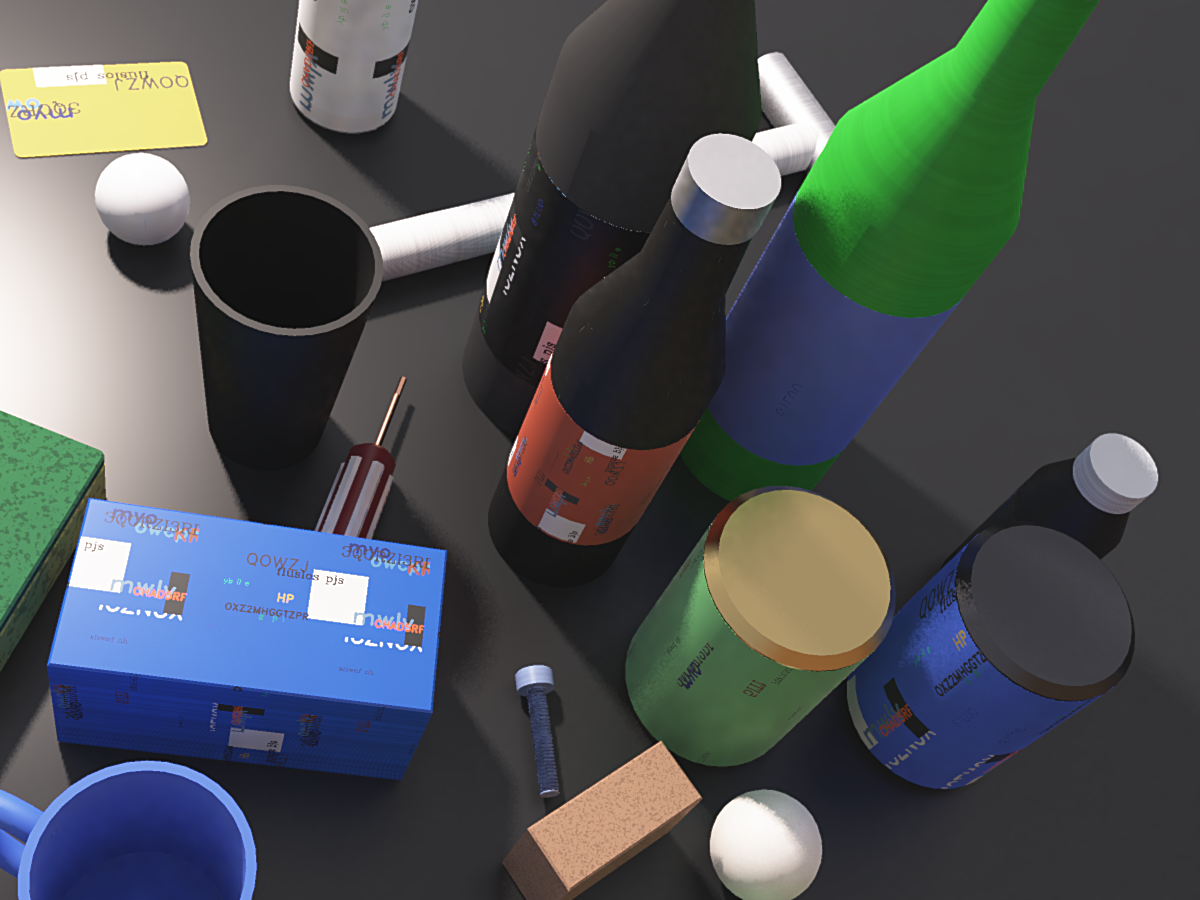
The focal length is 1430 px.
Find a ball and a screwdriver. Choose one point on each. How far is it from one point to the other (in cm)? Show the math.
Ball: pixel (765, 846), depth ≈ 53.1 cm
Screwdriver: pixel (361, 485), depth ≈ 58.6 cm
Difference in the image plane ≈ 20.7 cm
Depth difference = 58.6 - 53.1 = 5.5 cm
Straight-line distance = √(difference in the image plane² + depth difference²) = √(20.7² + 5.5²) = 21.4 cm
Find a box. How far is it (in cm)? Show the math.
Pixel: (246, 642)
Edge pixels: (59, 617), (435, 672)
Size in the image = √((435 - 59)² + (672 - 617)²) = 380 px
Real size ≈ 12.5 cm
Depth = focal length × real size / size in the image = 1430 × 12.5 / 380 = 47.0 cm
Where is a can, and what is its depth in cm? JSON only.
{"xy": [991, 656], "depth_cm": 52.0}
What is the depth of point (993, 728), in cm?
54.7
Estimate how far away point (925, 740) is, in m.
0.573
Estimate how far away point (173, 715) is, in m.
0.497
